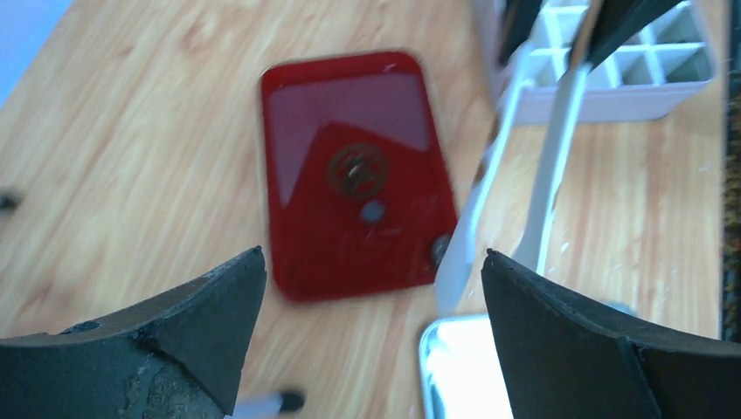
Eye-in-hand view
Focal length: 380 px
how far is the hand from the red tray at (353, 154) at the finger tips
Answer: Roughly 225 mm
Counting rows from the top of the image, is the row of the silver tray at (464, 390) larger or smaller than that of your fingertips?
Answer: Larger
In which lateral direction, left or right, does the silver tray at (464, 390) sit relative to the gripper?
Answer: Right
